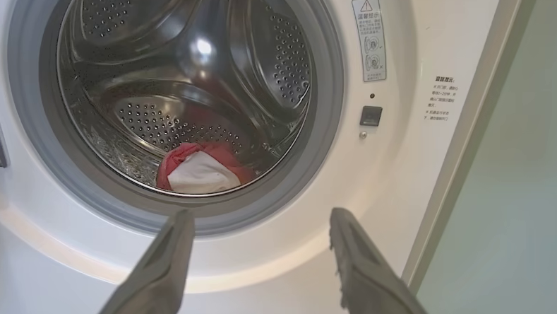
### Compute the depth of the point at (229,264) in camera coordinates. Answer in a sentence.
The point at (229,264) sits 461 mm from the camera.

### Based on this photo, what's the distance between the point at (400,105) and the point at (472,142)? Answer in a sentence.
The distance from the point at (400,105) to the point at (472,142) is 109 mm.

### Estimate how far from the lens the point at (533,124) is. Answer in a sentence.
The camera is separated from the point at (533,124) by 412 mm.

